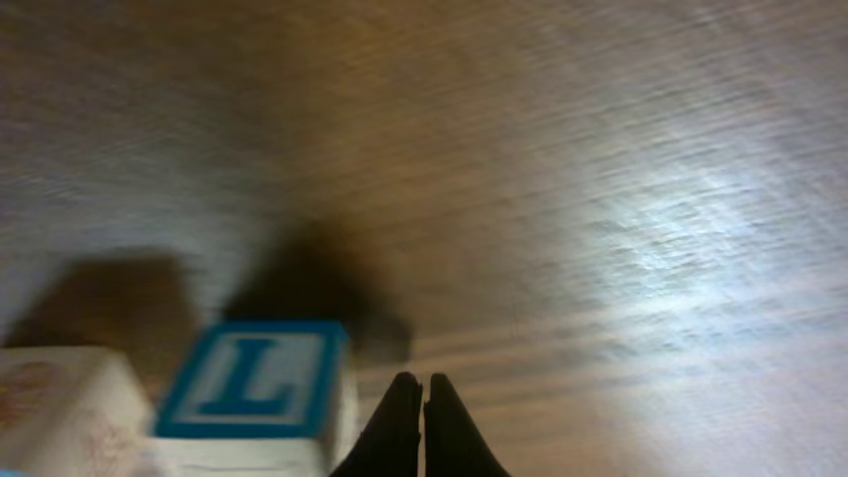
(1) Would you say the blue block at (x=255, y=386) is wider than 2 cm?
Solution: yes
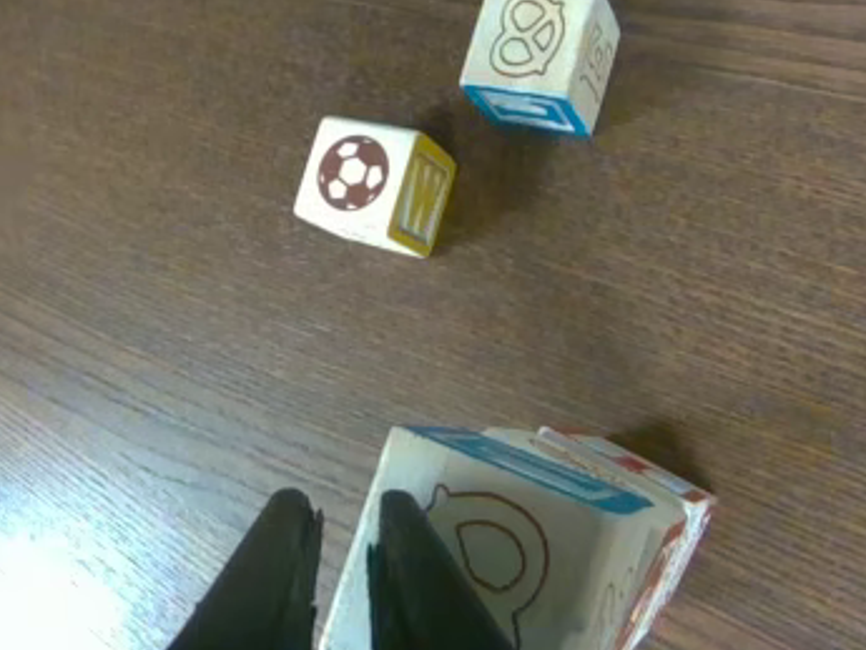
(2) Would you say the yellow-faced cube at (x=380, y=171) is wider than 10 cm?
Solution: no
